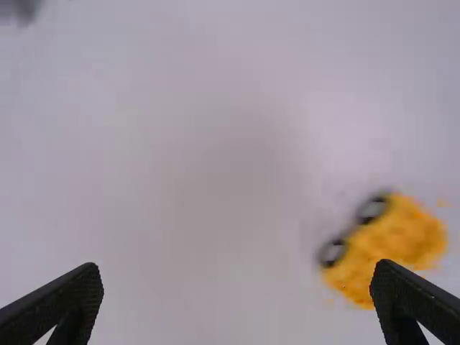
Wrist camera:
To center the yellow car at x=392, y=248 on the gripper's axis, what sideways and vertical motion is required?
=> Right: 4.9 inches, down: 3.0 inches.
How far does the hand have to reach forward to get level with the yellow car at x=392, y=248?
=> 4.0 inches.
